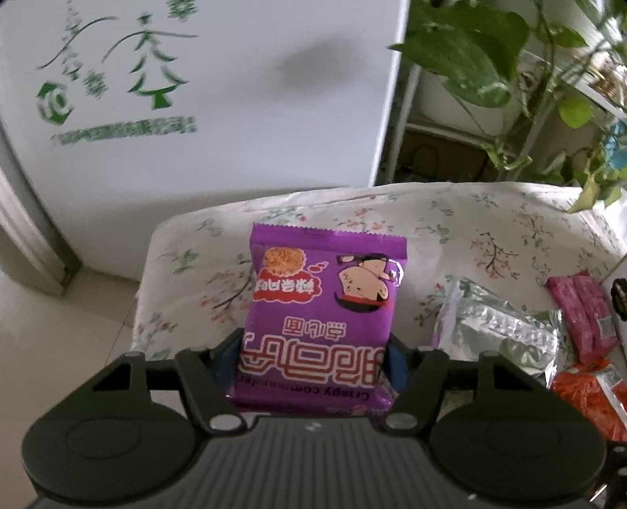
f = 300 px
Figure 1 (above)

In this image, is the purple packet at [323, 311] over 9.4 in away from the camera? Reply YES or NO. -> NO
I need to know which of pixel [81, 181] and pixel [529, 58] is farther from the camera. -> pixel [81, 181]
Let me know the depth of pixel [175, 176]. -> around 10.7 in
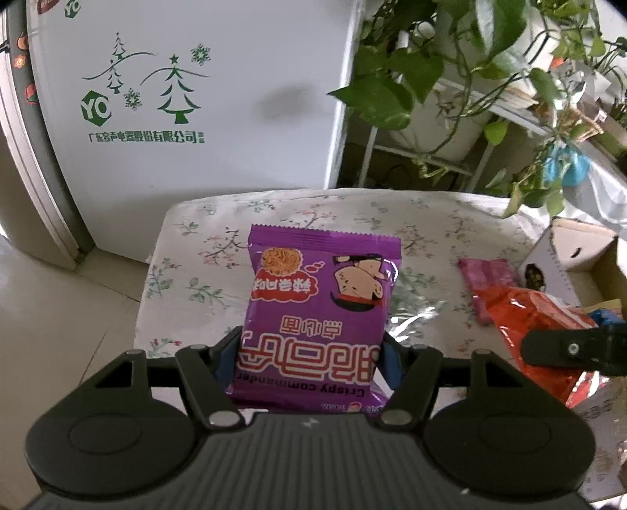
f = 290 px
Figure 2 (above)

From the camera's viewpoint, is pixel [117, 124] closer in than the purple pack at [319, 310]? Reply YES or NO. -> NO
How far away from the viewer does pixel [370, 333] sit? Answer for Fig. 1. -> around 5.0 in
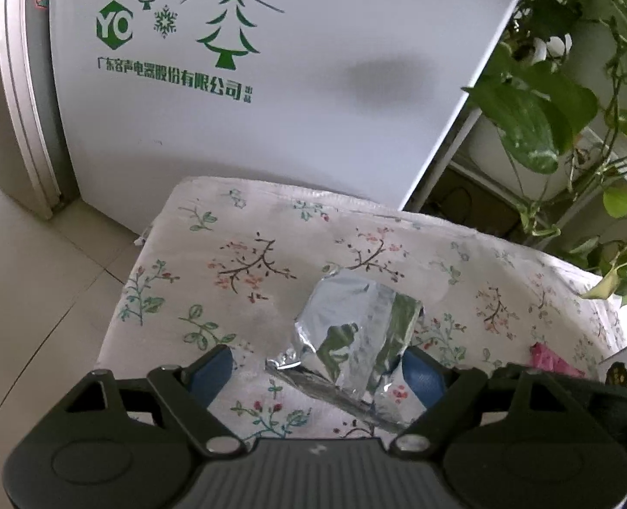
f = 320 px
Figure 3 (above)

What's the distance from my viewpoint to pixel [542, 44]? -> around 8.0 in
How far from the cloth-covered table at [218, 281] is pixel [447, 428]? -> around 6.2 in
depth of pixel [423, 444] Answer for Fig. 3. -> around 2.2 in
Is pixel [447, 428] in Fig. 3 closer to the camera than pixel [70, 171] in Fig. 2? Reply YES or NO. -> YES
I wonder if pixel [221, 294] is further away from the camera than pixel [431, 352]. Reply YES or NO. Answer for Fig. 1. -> YES
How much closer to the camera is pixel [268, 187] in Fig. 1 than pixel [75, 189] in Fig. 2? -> 6.2 in
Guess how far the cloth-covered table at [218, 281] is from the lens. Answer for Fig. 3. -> around 7.5 in
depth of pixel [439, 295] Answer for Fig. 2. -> around 10.1 in
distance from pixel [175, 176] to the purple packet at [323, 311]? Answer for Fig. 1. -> around 8.8 in
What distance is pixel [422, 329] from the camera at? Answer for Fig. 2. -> around 9.0 in
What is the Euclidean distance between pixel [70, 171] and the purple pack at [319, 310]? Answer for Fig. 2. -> around 21.9 in
